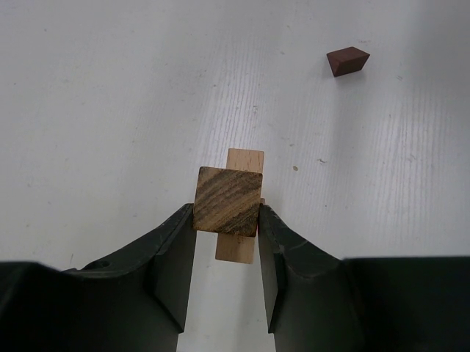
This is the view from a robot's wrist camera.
If an editor dragged the two together until they overlapped, respecting occlusion by depth, which of the striped brown wooden block at (228, 199) or the reddish-brown block at (348, 60) would stay fully visible?
Answer:
the striped brown wooden block
An arrow drawn on the photo from the striped brown wooden block at (228, 199) to the reddish-brown block at (348, 60) points which way horizontally, left or right?
Answer:
right
Subtracting the camera distance of the striped brown wooden block at (228, 199) from that of the reddish-brown block at (348, 60), is the result positive or negative?
Answer:
positive
Which way should the reddish-brown block at (348, 60) slide to reach the nearer side edge of the photo, right or left?
Answer:
right
